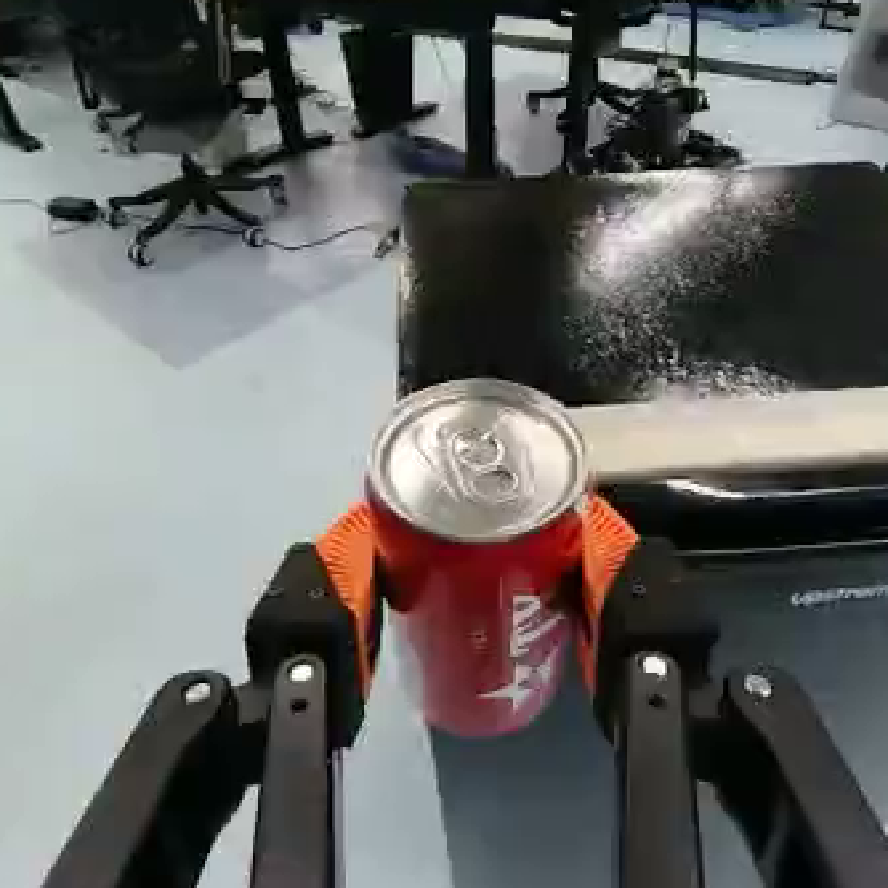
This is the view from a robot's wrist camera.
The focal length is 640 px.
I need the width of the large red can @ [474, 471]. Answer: 5.0 centimetres
